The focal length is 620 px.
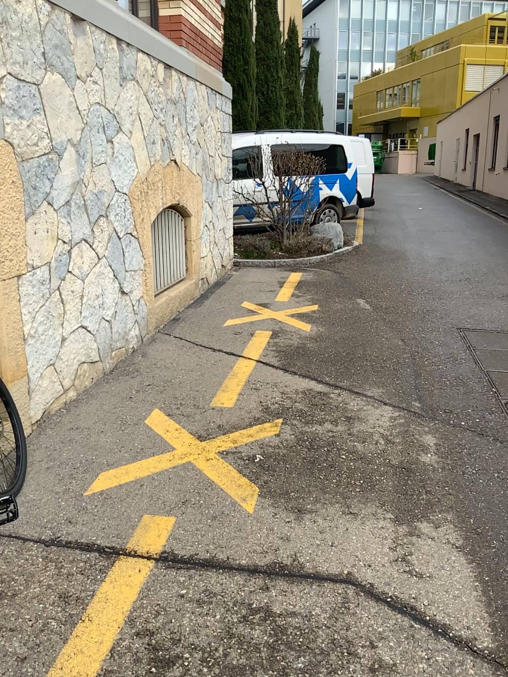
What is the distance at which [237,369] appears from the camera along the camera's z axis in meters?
4.44

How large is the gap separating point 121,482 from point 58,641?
98 centimetres

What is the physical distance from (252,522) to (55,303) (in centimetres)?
181

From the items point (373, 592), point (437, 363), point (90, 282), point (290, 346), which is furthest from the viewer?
point (290, 346)

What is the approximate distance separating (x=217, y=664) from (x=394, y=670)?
55 cm

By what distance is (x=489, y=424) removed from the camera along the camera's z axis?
3654 mm

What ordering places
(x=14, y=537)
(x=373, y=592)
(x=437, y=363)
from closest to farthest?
(x=373, y=592) < (x=14, y=537) < (x=437, y=363)

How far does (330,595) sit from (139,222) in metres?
3.45

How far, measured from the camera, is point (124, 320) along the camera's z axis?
4758 mm

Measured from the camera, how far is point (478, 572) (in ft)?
7.66

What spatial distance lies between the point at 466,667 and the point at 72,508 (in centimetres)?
169

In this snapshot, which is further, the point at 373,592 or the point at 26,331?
the point at 26,331

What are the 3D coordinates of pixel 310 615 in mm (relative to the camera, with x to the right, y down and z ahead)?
(193, 952, 2114)

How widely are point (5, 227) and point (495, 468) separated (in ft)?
9.00

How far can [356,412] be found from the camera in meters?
3.78

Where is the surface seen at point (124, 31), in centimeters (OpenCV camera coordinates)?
(-94, -223, 447)

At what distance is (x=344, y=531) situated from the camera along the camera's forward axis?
8.47 ft

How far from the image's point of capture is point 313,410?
3807 mm

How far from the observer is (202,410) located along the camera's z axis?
12.5ft

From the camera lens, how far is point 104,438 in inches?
133

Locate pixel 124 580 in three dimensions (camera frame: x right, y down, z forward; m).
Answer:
(-0.48, 0.90, 2.28)

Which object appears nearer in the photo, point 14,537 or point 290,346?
point 14,537

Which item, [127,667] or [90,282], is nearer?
[127,667]
